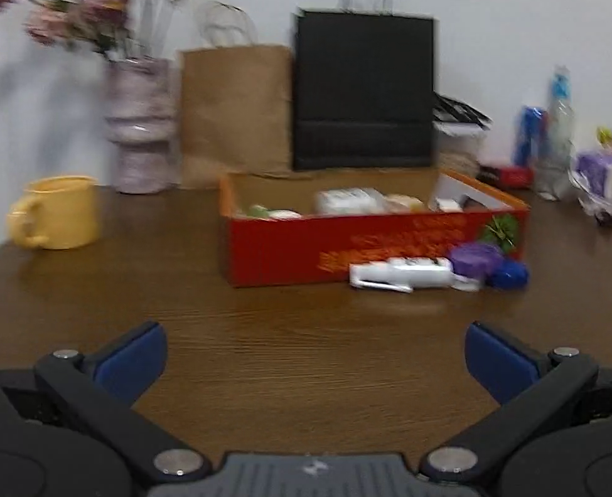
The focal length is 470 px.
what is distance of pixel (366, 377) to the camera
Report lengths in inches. It's roughly 12.5 in from the lens.
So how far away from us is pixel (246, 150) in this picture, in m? That's 0.821 m.
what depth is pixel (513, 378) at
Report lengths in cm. I'd say 10.8 cm.
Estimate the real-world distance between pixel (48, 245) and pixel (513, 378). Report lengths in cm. They're about 56.1 cm apart.
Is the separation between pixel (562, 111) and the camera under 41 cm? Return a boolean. false
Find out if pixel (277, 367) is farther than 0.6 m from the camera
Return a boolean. false
